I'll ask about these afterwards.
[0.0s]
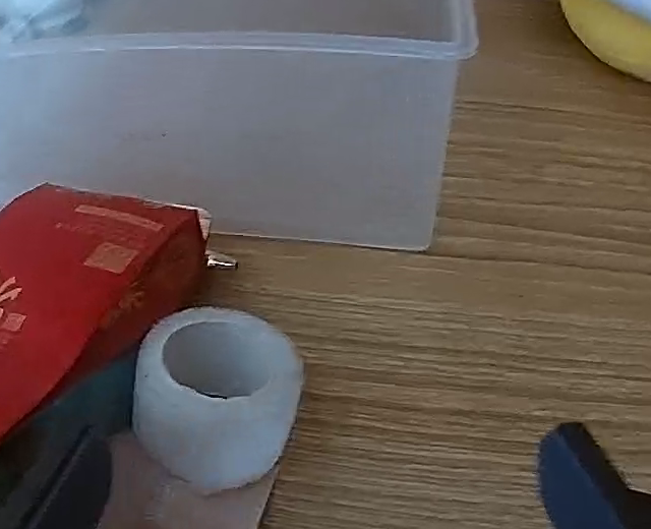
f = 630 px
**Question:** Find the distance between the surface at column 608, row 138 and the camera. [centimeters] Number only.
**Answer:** 24.4

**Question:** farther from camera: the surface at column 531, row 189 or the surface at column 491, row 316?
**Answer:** surface at column 531, row 189

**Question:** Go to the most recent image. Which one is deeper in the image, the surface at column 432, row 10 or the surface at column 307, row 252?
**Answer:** surface at column 432, row 10

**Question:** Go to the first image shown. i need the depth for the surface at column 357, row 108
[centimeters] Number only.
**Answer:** 16.5

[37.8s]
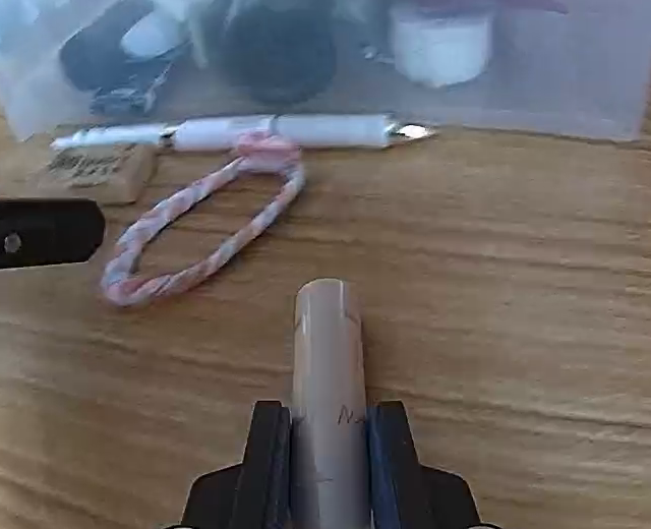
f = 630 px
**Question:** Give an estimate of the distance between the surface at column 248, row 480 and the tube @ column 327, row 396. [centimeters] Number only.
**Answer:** 3.3

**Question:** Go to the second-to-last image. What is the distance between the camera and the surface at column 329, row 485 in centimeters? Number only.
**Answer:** 14.5

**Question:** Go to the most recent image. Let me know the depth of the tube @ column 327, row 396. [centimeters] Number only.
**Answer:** 12.3

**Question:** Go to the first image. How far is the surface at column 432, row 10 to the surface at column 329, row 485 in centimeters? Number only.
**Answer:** 23.6

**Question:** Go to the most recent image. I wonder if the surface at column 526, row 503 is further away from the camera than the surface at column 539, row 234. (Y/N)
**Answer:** N

